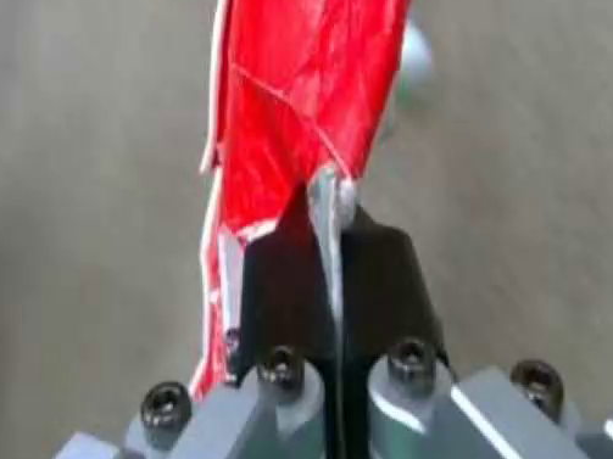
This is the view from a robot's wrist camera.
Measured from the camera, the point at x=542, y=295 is 0.307 m away.
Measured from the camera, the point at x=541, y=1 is 0.350 m away.
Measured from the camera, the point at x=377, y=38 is 0.127 m away.
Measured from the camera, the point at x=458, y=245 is 0.331 m away.
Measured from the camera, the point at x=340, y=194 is 0.126 m away.
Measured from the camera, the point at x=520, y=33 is 0.350 m away.
